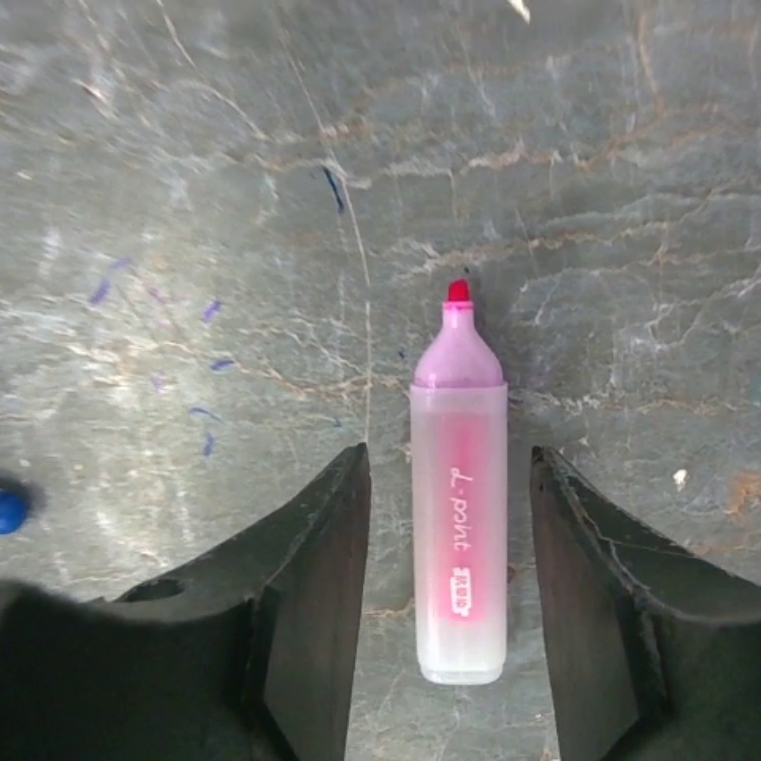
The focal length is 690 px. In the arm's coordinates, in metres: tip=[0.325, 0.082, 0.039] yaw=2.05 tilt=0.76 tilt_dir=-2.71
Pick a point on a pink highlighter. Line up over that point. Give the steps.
Pink highlighter: at (458, 389)
Going straight down, the gripper lands at: (448, 445)
Gap right in the picture ≈ 0.002 m
Gap up in the picture ≈ 0.013 m
Picture right, in the arm's axes = (cos(yaw), sin(yaw)) = (cos(2.05), sin(2.05)) = (-0.461, 0.887)
Picture up, in the arm's axes = (-sin(yaw), cos(yaw)) = (-0.887, -0.461)
Move = gap right × picture right + gap up × picture up = 0.002 × (-0.461, 0.887) + 0.013 × (-0.887, -0.461) = (-0.012, -0.004) m
Target = tip + move = (0.325, 0.082) + (-0.012, -0.004) = (0.313, 0.078) m
Distance to move = √((-0.012)² + (-0.004)²) = 0.013 m
Lined up to begin with (within 0.02 m)? 0.013 < 0.02, so yes
